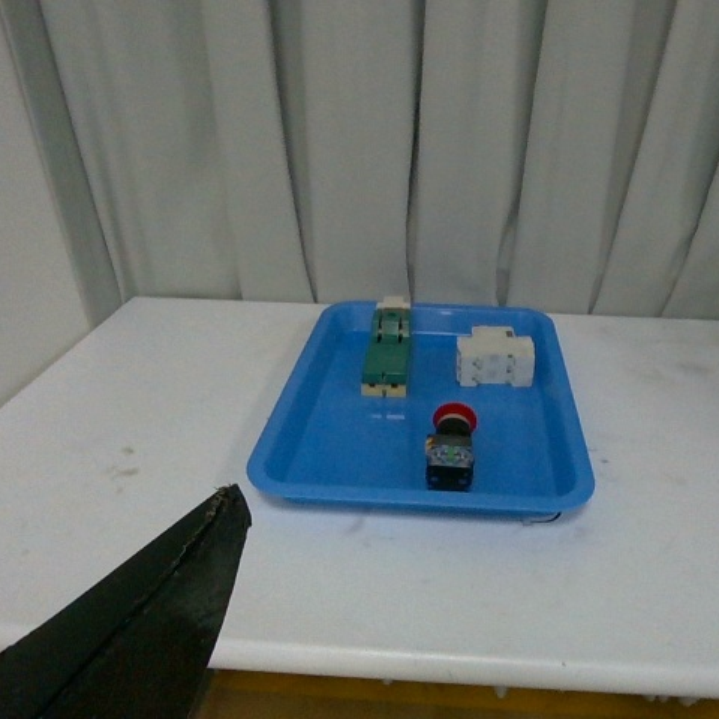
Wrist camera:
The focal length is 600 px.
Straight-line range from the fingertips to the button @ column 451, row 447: 37.9 cm.
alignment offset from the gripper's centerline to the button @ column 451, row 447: 1.3 cm right, 22.4 cm down.
